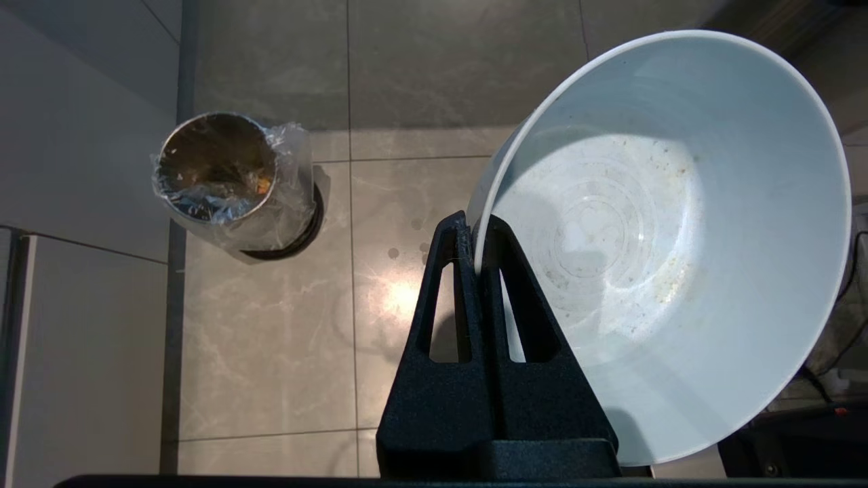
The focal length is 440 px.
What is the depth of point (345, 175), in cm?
101.3
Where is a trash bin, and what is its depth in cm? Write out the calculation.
Pixel: (218, 172)
Opposite edges: (233, 250), (237, 113)
Apparent span = √((237 - 233)² + (250 - 113)²) = 137 px
Real span ≈ 23.8 cm
Distance from the camera = focal length · real span / apparent span = 440 · 23.8 / 137 = 76.4 cm
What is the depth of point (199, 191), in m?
0.712
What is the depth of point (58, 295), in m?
0.592
